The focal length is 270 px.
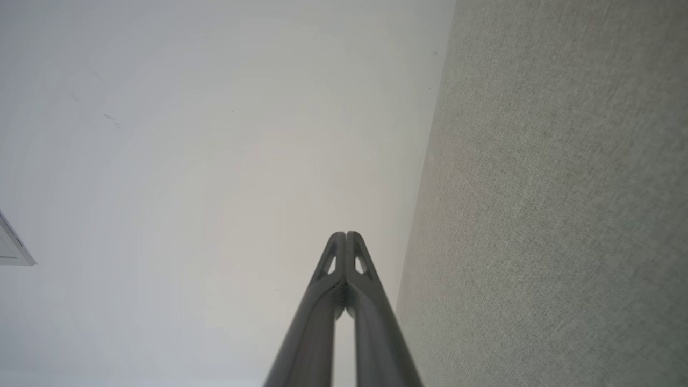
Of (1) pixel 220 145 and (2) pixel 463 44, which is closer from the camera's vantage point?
(2) pixel 463 44

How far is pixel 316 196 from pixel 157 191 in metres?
0.393

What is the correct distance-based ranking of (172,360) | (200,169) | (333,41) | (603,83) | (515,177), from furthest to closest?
(172,360), (200,169), (333,41), (515,177), (603,83)

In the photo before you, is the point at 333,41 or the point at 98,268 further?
the point at 98,268

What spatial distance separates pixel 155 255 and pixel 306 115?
1.969ft

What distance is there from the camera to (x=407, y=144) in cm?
62.2

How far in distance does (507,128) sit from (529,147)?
28 mm

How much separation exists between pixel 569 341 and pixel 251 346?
1.091 meters

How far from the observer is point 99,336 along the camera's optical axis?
927 millimetres

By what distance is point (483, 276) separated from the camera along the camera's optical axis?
0.222 m

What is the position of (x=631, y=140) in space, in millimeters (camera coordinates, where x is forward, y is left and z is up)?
(112, -127, 23)

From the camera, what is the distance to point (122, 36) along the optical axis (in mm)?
493

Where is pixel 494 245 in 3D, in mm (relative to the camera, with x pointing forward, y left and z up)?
(207, -118, -41)

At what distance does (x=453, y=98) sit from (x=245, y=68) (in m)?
0.427

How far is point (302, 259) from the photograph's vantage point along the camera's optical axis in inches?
30.41

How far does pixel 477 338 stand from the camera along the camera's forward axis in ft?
0.757

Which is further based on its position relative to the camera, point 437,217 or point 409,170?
point 409,170

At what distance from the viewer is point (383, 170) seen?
65.5 centimetres

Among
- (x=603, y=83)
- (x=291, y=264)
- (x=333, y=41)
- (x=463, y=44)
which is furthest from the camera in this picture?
(x=291, y=264)

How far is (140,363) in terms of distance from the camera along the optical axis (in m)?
1.000

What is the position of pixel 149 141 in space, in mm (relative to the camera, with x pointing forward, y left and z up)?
(593, 439, 116)

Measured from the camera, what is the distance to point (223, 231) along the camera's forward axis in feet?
2.335

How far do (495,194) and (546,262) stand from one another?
0.063 metres
